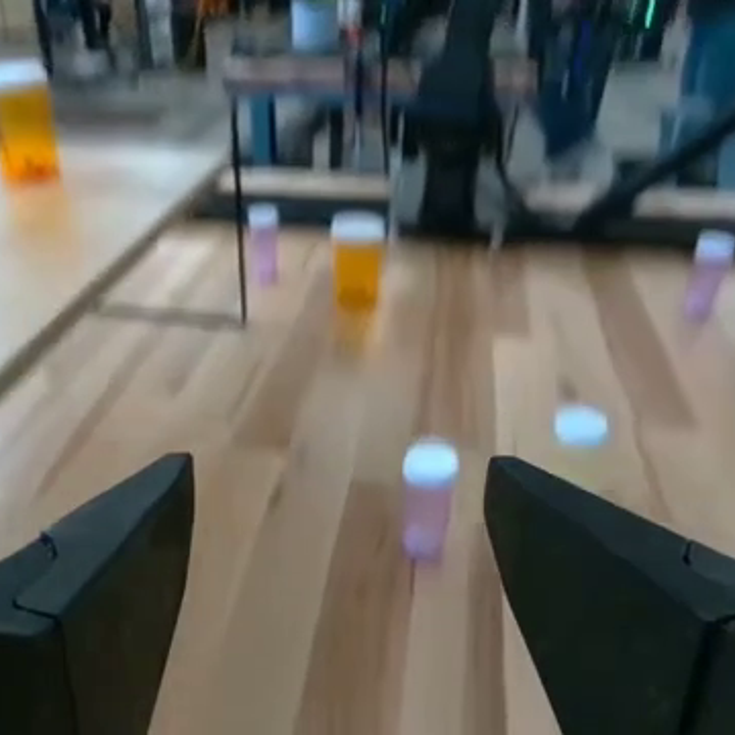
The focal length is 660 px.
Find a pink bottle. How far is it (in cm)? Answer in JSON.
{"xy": [717, 243], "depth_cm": 53.6}
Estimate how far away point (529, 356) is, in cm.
51.4
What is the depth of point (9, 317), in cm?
28.0
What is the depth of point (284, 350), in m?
0.531
